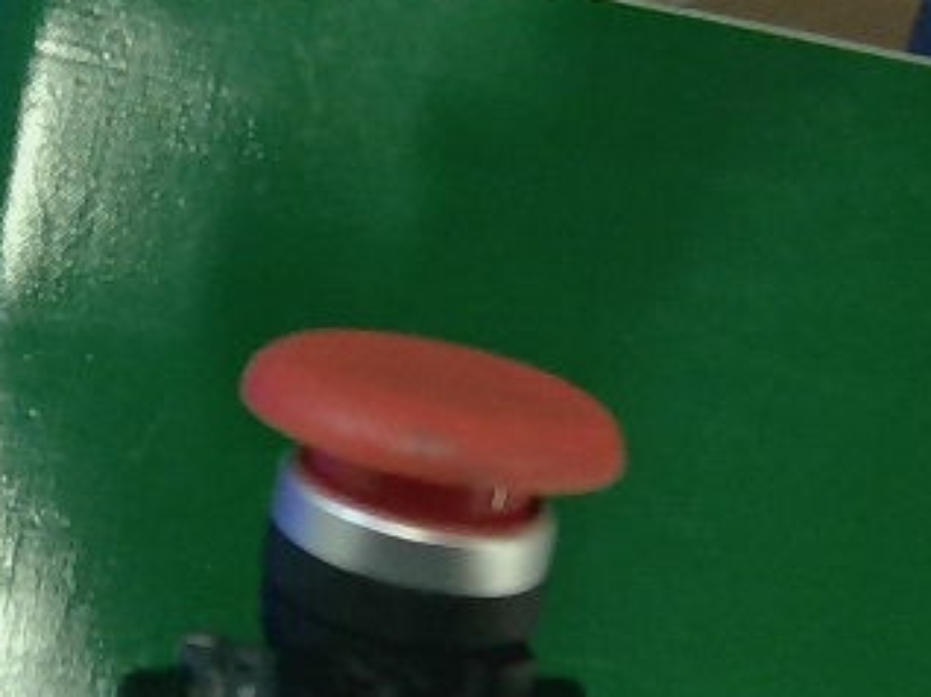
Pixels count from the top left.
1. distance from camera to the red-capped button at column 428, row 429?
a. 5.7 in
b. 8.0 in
a. 5.7 in
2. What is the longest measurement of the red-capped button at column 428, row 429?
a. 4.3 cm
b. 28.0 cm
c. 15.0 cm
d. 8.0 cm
a. 4.3 cm
